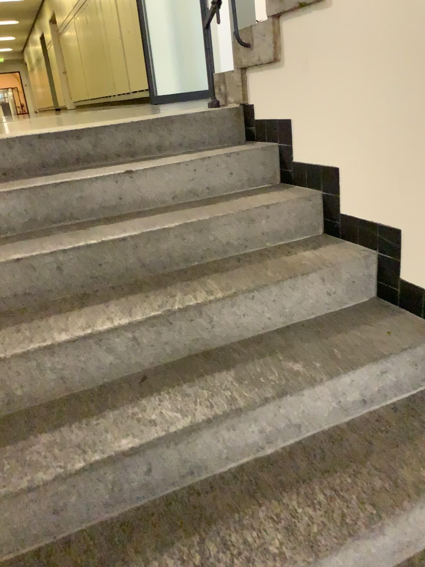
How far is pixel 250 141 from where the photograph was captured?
2127mm

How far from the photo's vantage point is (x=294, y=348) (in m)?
1.37

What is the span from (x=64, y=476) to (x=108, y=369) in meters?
0.34

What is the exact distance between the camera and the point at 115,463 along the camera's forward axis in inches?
41.3

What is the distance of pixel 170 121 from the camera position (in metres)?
2.06

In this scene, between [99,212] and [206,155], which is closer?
[99,212]

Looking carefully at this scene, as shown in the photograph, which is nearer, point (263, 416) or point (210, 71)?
point (263, 416)

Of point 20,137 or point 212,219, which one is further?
point 20,137

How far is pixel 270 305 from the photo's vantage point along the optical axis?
4.75 ft

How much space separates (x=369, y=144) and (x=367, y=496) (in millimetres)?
1007

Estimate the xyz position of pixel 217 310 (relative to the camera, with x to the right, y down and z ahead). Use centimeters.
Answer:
(2, 10, 139)

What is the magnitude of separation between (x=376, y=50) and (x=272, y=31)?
589 mm

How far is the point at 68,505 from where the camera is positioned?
103cm

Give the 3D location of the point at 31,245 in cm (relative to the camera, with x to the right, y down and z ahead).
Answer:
(-57, -10, 149)

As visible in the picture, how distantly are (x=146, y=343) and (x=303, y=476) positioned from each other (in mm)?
536

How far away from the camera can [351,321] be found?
1.48m

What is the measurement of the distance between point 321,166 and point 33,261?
105 centimetres

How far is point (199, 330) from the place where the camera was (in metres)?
1.38

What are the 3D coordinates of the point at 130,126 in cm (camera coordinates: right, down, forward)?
(-35, -65, 204)

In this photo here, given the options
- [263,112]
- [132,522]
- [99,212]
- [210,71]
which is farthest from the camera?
[210,71]

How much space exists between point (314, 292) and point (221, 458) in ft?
1.97

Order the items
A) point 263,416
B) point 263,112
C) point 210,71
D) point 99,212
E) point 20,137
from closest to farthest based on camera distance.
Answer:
point 263,416 < point 99,212 < point 20,137 < point 263,112 < point 210,71

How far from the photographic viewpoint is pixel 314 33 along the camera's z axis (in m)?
1.59
